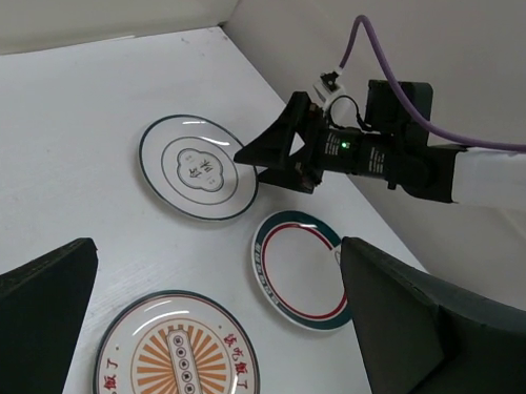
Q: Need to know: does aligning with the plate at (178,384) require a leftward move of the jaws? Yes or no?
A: yes
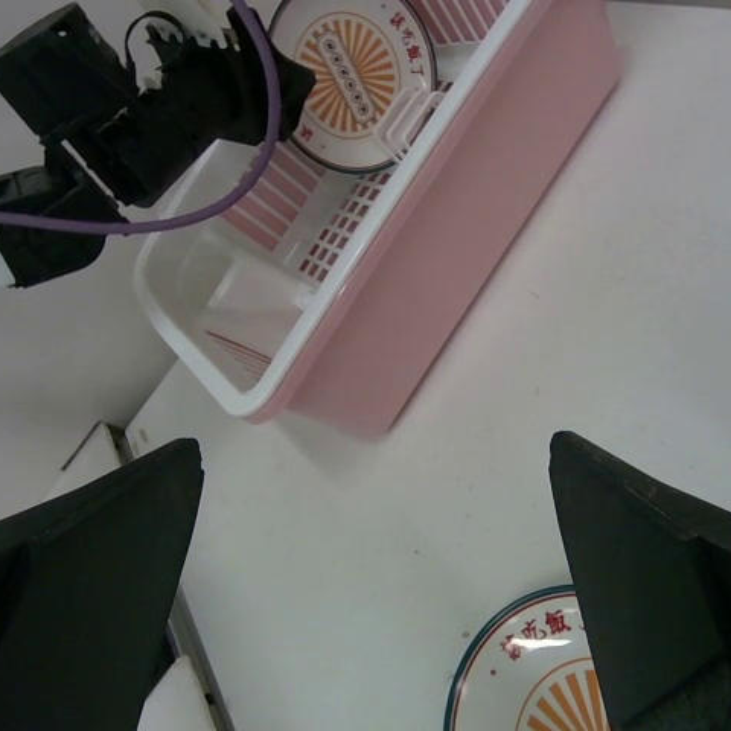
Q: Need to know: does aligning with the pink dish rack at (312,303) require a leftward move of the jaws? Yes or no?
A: yes
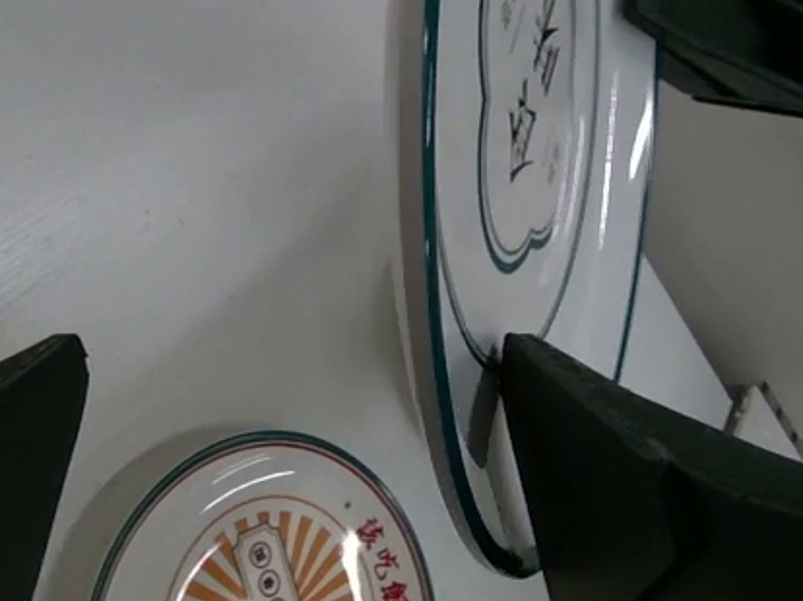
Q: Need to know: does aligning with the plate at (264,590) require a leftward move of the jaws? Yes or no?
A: yes
